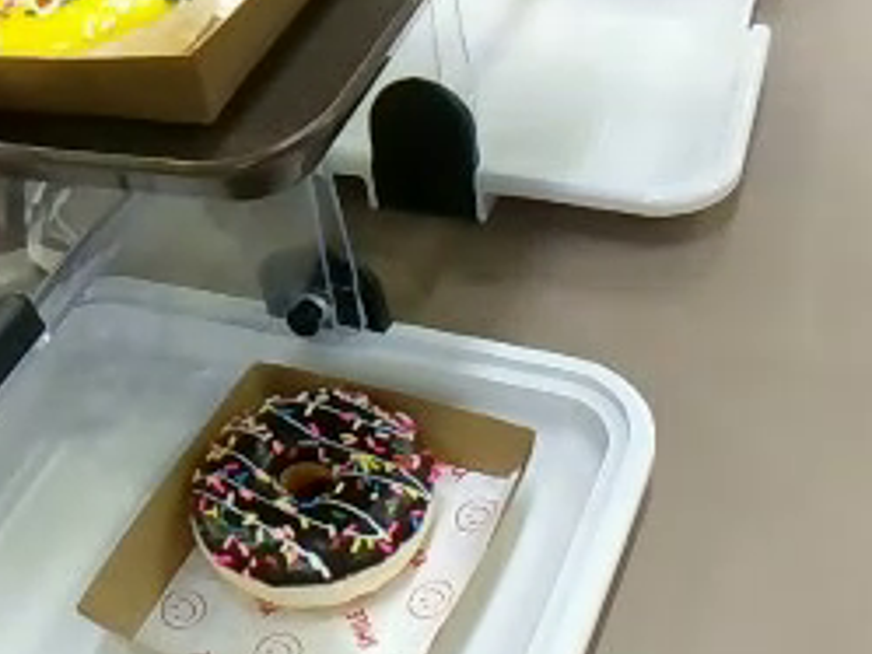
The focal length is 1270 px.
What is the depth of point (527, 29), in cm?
72.5
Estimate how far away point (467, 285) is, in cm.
59.4
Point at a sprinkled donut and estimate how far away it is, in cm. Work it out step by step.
Pixel: (313, 491)
Edge pixels: (194, 498), (432, 498)
Size in the image = 432 − 194 = 238 px
Actual size ≈ 9.1 cm
Distance = focal length × actual size / size in the image = 1270 × 9.1 / 238 = 48.6 cm
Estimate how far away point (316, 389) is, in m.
0.52
